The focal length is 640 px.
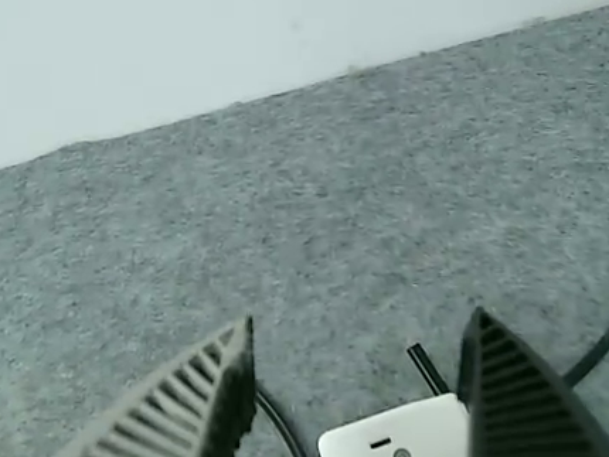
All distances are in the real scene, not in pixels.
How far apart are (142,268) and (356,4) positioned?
0.657ft

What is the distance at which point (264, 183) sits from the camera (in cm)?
34.8

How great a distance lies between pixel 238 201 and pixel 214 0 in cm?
12.0

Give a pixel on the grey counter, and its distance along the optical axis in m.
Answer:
[509,166], 0.322 m

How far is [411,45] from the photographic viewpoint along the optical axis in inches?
16.00

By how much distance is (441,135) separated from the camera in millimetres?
349

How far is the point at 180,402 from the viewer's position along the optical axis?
98 millimetres

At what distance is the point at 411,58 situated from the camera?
1.336 ft

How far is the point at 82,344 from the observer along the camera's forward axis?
292mm

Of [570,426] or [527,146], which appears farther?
[527,146]

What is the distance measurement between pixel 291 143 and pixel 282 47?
0.07m

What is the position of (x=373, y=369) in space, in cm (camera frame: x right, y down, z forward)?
(2.7, 5.6, 25.4)

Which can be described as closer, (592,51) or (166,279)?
(166,279)

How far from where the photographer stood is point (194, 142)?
388 mm

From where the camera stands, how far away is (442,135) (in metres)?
0.35

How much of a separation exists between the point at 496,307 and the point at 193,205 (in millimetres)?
168

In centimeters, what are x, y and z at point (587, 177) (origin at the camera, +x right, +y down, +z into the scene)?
(13.6, -2.5, 30.6)

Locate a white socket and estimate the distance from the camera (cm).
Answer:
(393,456), 20.3 cm
